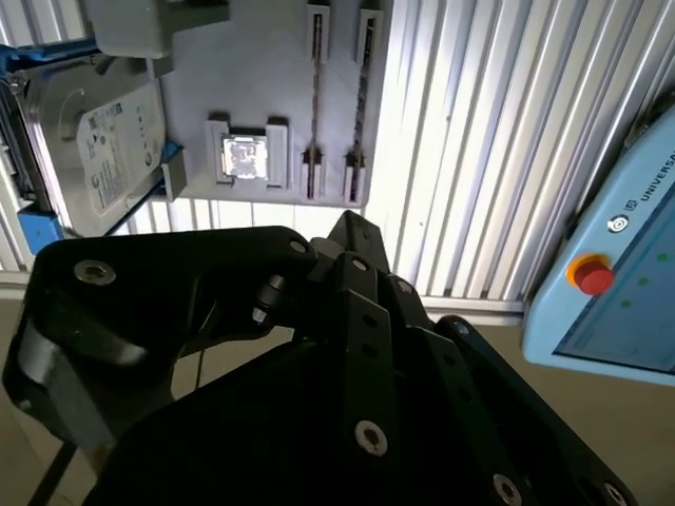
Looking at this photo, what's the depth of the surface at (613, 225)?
~35 centimeters
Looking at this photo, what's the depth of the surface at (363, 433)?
~6 centimeters
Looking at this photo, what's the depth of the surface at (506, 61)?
~32 centimeters
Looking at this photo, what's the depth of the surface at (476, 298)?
~44 centimeters
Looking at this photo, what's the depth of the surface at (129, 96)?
~27 centimeters
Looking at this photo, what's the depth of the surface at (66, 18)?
~30 centimeters
